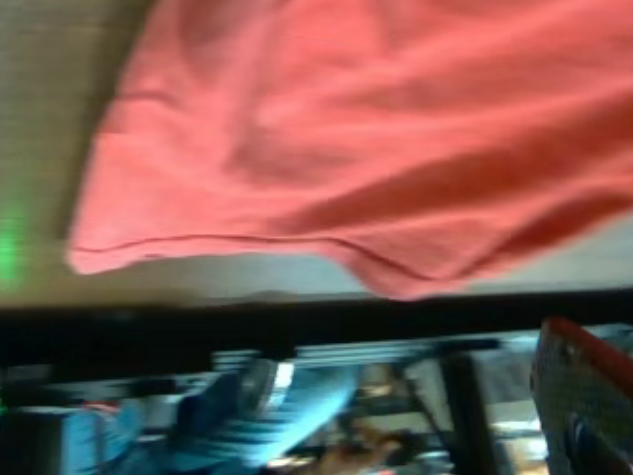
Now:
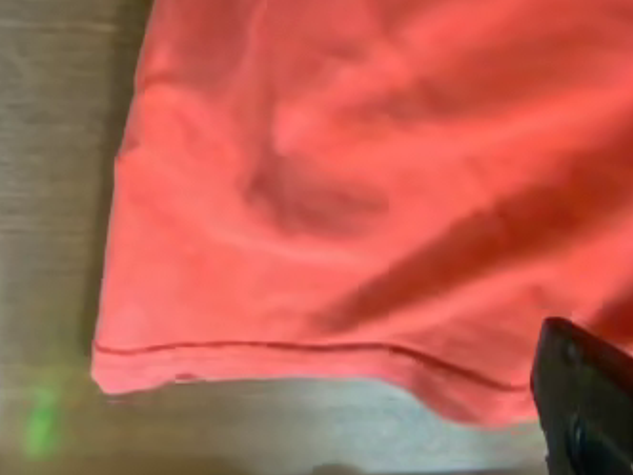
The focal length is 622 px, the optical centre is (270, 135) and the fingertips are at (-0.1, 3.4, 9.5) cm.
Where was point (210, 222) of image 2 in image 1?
[185, 173]
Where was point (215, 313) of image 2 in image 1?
[182, 220]
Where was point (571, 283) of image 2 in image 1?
[501, 220]
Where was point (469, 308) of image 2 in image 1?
[411, 227]
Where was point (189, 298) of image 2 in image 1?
[159, 213]
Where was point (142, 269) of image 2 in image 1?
[117, 202]
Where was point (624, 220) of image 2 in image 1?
[558, 185]
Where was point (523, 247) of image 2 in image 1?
[469, 197]
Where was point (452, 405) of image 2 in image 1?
[380, 283]
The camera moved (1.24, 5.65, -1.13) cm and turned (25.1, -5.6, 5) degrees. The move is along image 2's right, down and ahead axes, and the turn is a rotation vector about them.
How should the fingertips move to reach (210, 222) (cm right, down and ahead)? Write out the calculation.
In image 1: (185, 173)
Lens distortion: small
Corrected for the turn = (185, 173) rotated by (-25.1, 5.6, -5) degrees = (257, 478)
Disparity in y = 478 - 222 = 256 px
Pixels from centre = 478 - 135 = 343 px
Depth = (focal length * move down - pixels from centre * move ahead) / disparity = (622 * 5.65 - 343 * (-1.13)) / 256 = (3514.3 - (-387.59)) / 256 = 3901.89 / 256 = 15.2 cm
Right of the camera = (x - centre x) * depth / focal length = (210 - 270) * 15.2 / 622 = -1.5 cm
Down from the camera = (y - centre y) * depth / focal length = (222 - 135) * 15.2 / 622 = 2.1 cm
From the fingertips = (right, down, depth) - fingertips = (-1.5, 2.1, 15.2) - (-0.1, 3.4, 9.5) = (-1.4, -1.3, 5.7) cm
Between the fingers? no
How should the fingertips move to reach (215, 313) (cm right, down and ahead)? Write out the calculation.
In image 1: (182, 220)
Lens distortion: small
Corrected for the turn = (182, 220) rotated by (-25.1, 5.6, -5) degrees = (257, 541)
Disparity in y = 541 - 313 = 228 px
Pixels from centre = 541 - 135 = 406 px
Depth = (focal length * move down - pixels from centre * move ahead) / disparity = (622 * 5.65 - 406 * (-1.13)) / 228 = (3514.3 - (-458.78)) / 228 = 3973.08 / 228 = 17.4 cm
Right of the camera = (x - centre x) * depth / focal length = (215 - 270) * 17.4 / 622 = -1.5 cm
Down from the camera = (y - centre y) * depth / focal length = (313 - 135) * 17.4 / 622 = 5.0 cm
From the fingertips = (right, down, depth) - fingertips = (-1.5, 5.0, 17.4) - (-0.1, 3.4, 9.5) = (-1.4, 1.6, 7.9) cm
Between the fingers? no
